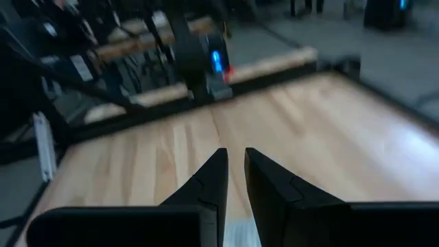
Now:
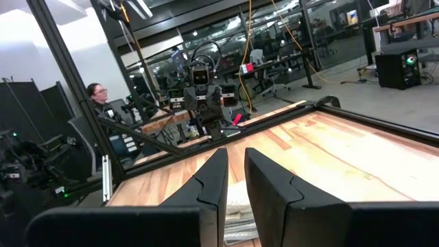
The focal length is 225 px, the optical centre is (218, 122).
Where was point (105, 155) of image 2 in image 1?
[40, 113]
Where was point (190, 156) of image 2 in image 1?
[164, 119]
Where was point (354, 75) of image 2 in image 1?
[340, 8]
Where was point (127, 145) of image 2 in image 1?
[79, 72]
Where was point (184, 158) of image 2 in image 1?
[156, 120]
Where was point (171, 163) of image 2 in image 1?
[137, 126]
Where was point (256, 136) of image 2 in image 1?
[253, 101]
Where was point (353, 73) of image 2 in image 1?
[339, 5]
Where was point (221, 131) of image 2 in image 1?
[207, 87]
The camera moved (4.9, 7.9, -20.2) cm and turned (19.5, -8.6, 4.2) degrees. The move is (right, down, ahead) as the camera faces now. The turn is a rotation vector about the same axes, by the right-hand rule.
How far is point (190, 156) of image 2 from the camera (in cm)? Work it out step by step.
Match in image 1: (164, 119)
Lens distortion: small
Without the rotation = (164, 119) rotated by (-19.5, 8.6, -4.2) degrees = (200, 200)
Parallax in y = 200 - 156 = 44 px
Pixels from centre = 200 - 122 = 78 px
Depth = (focal length * move down - pixels from centre * move ahead) / parallax = (225 * 7.9 - 78 * (-20.2)) / 44 = (1777.5 - (-1575.6)) / 44 = 3353.1 / 44 = 76.2 cm
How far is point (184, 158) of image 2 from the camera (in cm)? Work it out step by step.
Match in image 1: (156, 120)
Lens distortion: small
Without the rotation = (156, 120) rotated by (-19.5, 8.6, -4.2) degrees = (192, 202)
Parallax in y = 202 - 158 = 44 px
Pixels from centre = 202 - 122 = 80 px
Depth = (focal length * move down - pixels from centre * move ahead) / parallax = (225 * 7.9 - 80 * (-20.2)) / 44 = (1777.5 - (-1616)) / 44 = 3393.5 / 44 = 77.1 cm
